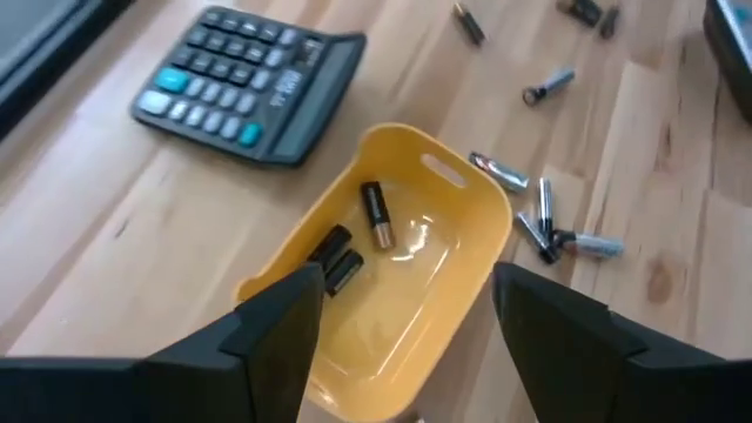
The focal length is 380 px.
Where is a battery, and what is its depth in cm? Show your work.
Position in the image: (512, 181)
Endpoints: (469, 160), (526, 187)
Size in the image = √((526 - 469)² + (187 - 160)²) = 63 px
True size ≈ 4.8 cm
Depth = focal length × true size / size in the image = 380 × 4.8 / 63 = 29.0 cm
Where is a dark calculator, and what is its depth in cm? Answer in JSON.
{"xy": [241, 93], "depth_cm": 27.0}
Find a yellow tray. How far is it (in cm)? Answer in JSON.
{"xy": [393, 317], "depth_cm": 25.3}
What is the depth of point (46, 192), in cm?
25.6
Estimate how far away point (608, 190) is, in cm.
30.5
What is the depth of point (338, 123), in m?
0.299
